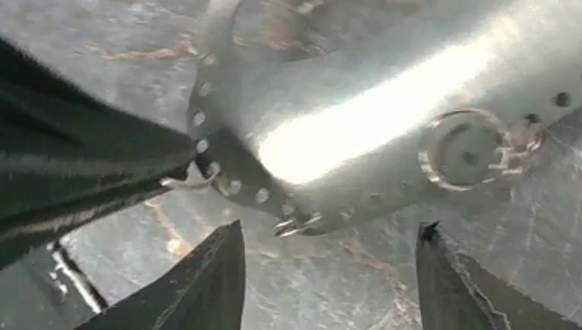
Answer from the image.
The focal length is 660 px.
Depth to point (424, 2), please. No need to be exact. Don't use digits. twenty-one centimetres
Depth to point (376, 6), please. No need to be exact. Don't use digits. twenty-two centimetres
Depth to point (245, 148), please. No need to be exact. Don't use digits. twenty-one centimetres
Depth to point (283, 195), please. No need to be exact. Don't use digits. twenty-one centimetres
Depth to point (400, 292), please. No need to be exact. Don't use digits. twenty-one centimetres
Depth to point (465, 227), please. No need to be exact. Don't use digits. twenty centimetres
